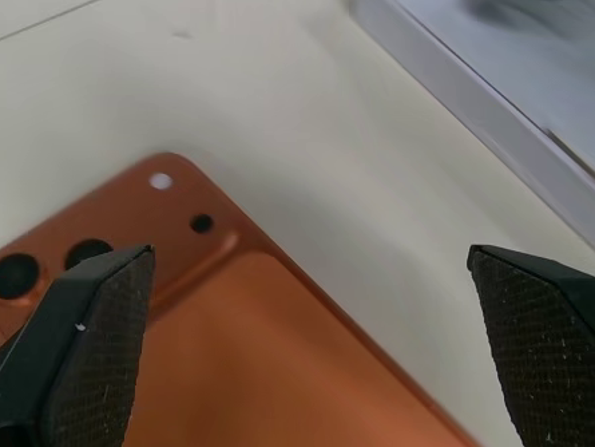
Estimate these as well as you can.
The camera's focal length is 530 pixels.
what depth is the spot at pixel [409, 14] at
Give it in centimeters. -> 21.3 cm
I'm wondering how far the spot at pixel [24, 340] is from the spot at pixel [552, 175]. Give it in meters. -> 0.187 m
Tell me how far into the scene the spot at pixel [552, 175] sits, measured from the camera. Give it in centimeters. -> 19.7 cm
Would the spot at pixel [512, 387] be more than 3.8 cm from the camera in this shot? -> Yes
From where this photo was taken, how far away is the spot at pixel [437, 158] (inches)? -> 8.3 in
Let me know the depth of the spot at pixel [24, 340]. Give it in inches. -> 2.5 in
